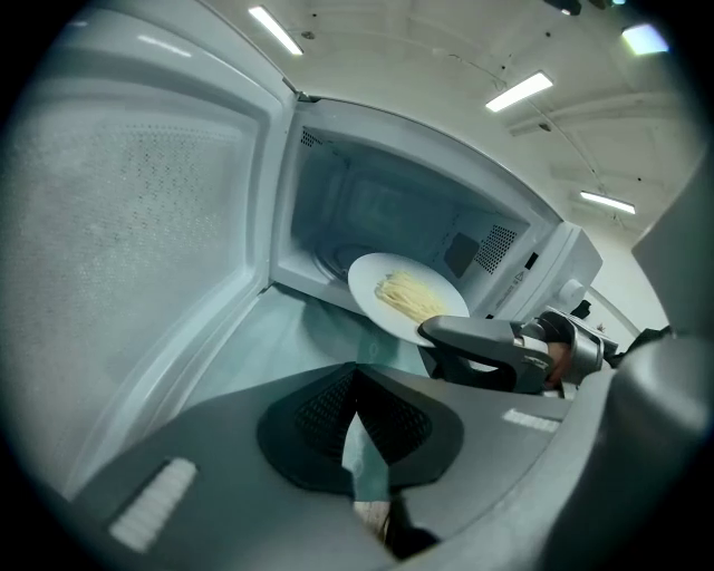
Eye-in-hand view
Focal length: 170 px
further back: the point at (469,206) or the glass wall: Not in the image.
